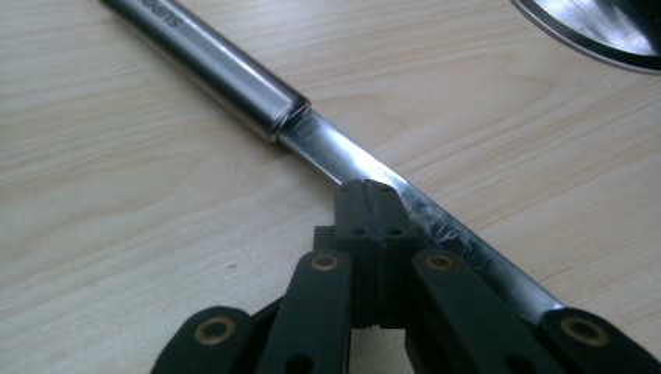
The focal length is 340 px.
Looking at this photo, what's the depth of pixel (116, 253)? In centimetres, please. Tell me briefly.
The distance from the camera to pixel (116, 253) is 10.9 centimetres.
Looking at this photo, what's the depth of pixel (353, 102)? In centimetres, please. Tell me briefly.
The distance from the camera to pixel (353, 102) is 14.4 centimetres.
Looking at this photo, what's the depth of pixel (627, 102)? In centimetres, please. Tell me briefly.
The distance from the camera to pixel (627, 102) is 16.3 centimetres.
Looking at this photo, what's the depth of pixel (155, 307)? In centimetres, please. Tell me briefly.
The distance from the camera to pixel (155, 307) is 10.4 centimetres.
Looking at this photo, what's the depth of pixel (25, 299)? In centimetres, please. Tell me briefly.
The distance from the camera to pixel (25, 299) is 10.1 centimetres.
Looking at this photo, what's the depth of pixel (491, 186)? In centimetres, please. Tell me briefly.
The distance from the camera to pixel (491, 186) is 13.5 centimetres.
